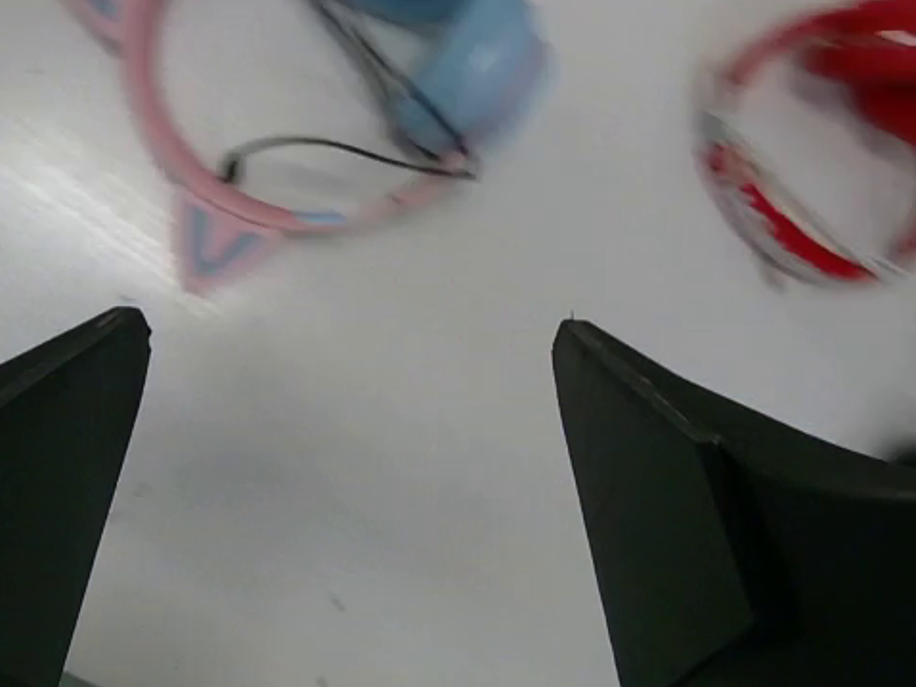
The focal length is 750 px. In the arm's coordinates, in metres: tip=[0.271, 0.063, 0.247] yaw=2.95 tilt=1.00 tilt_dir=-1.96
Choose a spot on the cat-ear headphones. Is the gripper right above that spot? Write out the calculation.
Cat-ear headphones: at (905, 54)
Where the gripper would land: (225, 314)
Offset right in the picture ~ 0.367 m
Offset up in the picture ~ 0.150 m
Picture right, in the arm's axes = (cos(yaw), sin(yaw)) = (cos(2.95), sin(2.95)) = (-0.982, 0.190)
Picture up, in the arm's axes = (-sin(yaw), cos(yaw)) = (-0.190, -0.982)
Move = offset right * picture right + offset up * picture up = 0.367 * (-0.982, 0.190) + 0.150 * (-0.190, -0.982) = (-0.389, -0.078) m
New position = tip + move = (0.271, 0.063) + (-0.389, -0.078) = (-0.118, -0.015) m
Distance to move = sqrt((-0.389)**2 + (-0.078)**2) = 0.397 m
Lined up (within 0.02 m)? 0.397 >= 0.02, so no
